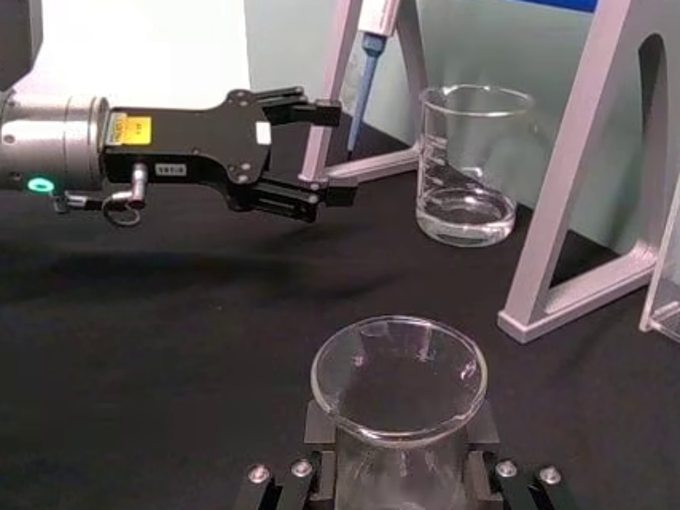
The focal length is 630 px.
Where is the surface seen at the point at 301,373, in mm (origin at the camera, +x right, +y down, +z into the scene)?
(-23, 71, 384)

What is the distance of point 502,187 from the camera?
0.51 metres

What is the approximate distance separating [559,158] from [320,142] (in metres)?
0.26

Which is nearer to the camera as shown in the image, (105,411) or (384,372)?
(384,372)

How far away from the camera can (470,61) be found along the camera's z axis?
0.61m

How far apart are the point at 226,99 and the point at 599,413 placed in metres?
0.29

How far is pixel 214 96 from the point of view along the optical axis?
108.8 centimetres

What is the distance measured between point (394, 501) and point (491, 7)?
20.76 inches

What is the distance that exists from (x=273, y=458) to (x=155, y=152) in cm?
18.3

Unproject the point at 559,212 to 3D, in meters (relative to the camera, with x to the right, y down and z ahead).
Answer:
(0.135, -0.026, 0.377)

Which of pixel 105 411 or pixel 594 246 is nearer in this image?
pixel 105 411

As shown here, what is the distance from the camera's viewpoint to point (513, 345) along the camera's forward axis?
1.337 feet

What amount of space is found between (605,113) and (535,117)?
20.5cm

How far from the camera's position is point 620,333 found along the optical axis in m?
0.42

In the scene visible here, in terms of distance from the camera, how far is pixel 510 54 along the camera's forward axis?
564 millimetres

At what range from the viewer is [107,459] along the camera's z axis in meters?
0.33

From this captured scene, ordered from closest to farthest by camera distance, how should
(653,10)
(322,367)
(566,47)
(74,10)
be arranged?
(322,367), (653,10), (566,47), (74,10)

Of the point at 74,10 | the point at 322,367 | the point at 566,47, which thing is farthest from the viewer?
the point at 74,10

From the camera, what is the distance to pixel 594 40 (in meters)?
0.35

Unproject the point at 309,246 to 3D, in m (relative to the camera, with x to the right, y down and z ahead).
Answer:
(-0.024, -0.008, 0.521)

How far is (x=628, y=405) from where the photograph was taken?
1.176 feet

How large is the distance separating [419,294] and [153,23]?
0.75 metres

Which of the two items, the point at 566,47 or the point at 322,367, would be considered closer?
the point at 322,367
